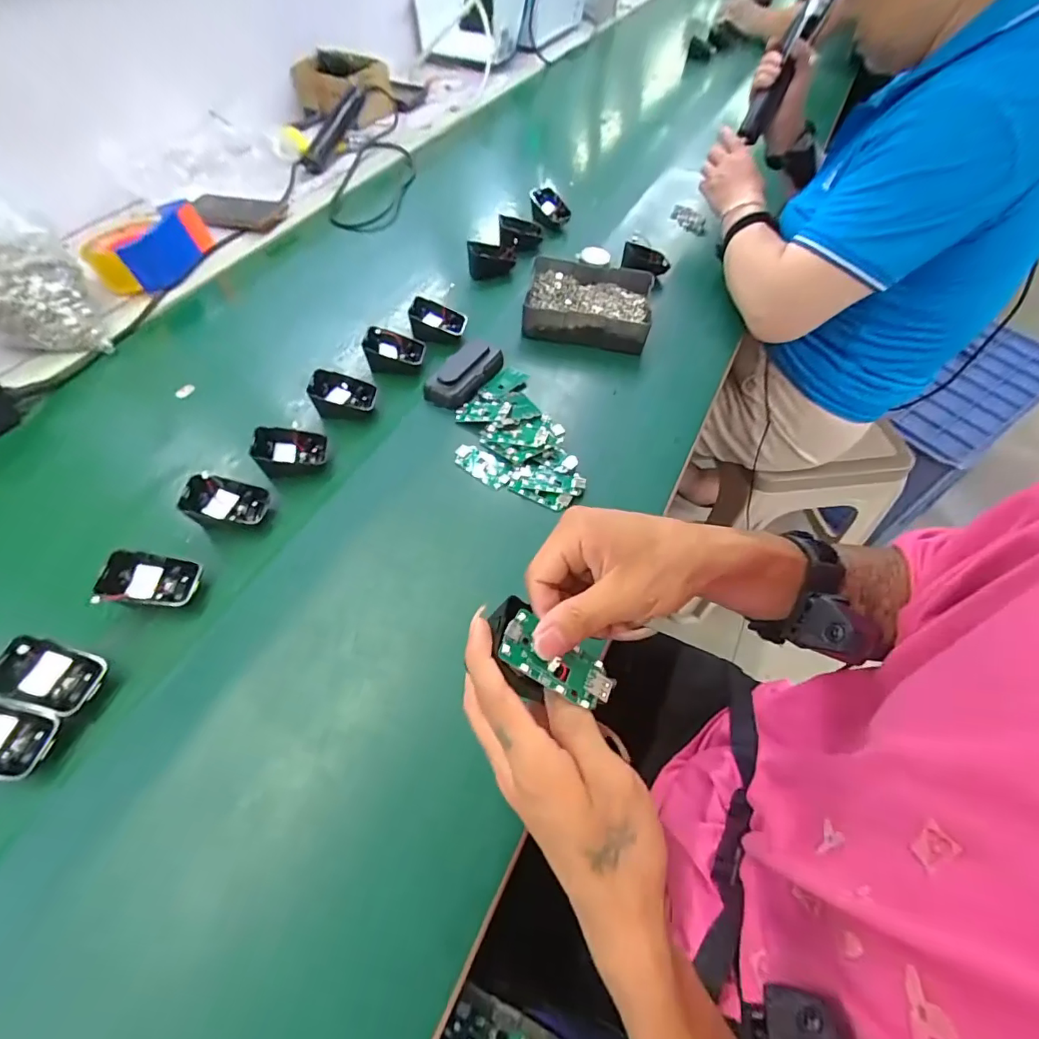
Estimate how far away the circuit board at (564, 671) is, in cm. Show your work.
Edge pixels: (490, 615), (606, 702)
Actual span ≈ 7.7 cm
Span in the image = √((606 - 490)² + (702 - 615)²) = 145 px
Focal length ≈ 500 px
Depth = focal length · actual span / span in the image = 500 · 7.7 / 145 = 26.6 cm
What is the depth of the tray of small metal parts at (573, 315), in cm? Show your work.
Edge pixels: (525, 297), (651, 317)
Actual span ≈ 16.8 cm
Span in the image = √((651 - 525)² + (317 - 297)²) = 128 px
Depth = focal length · actual span / span in the image = 500 · 16.8 / 128 = 65.6 cm
